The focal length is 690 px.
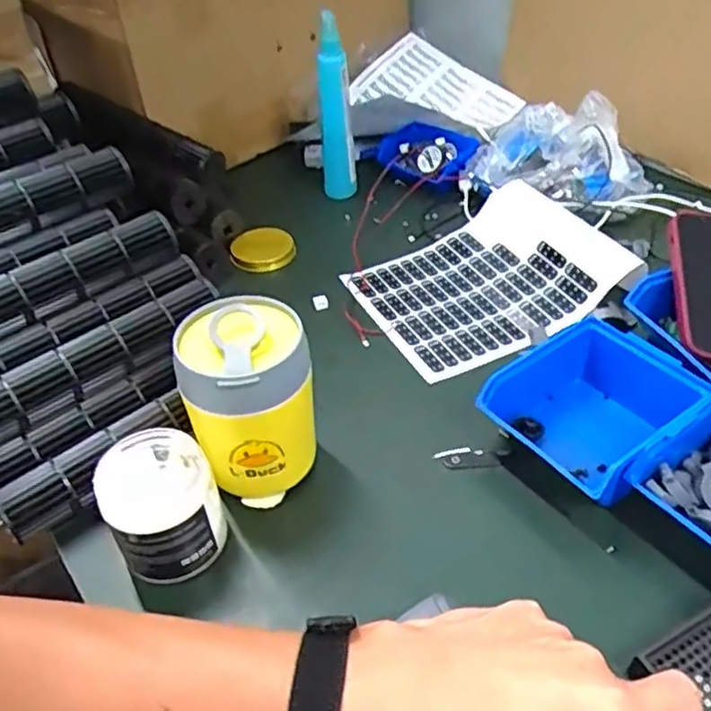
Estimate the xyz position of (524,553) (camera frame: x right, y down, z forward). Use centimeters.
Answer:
(12.1, 14.2, 49.4)

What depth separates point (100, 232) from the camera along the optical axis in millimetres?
607

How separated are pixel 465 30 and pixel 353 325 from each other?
87.0 centimetres

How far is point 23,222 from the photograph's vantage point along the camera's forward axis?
60.1cm

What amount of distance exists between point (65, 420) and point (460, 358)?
1.129ft

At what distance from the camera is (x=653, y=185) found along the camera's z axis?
0.835m

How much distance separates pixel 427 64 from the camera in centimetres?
105.8

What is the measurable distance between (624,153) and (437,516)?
0.509 meters

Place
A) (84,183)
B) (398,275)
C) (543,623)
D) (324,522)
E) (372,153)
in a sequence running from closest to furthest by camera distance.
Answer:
(543,623), (324,522), (84,183), (398,275), (372,153)

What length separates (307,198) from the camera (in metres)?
0.883

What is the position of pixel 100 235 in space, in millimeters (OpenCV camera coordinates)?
(-223, -105, 604)

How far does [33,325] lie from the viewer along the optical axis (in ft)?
1.881

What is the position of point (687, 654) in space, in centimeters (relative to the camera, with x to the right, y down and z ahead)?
(19.9, 18.0, 41.4)

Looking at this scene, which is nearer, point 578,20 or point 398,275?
point 398,275

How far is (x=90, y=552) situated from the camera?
0.505m

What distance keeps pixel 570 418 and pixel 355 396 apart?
0.185 m

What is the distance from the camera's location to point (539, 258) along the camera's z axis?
72.3 centimetres

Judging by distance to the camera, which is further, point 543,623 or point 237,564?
point 237,564

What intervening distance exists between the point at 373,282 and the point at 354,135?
251 millimetres

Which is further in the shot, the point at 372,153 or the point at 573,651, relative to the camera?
the point at 372,153

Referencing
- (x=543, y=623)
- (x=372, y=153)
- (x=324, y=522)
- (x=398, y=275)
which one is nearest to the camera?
(x=543, y=623)

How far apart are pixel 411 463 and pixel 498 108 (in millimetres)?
692

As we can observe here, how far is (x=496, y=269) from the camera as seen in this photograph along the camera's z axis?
2.427 feet
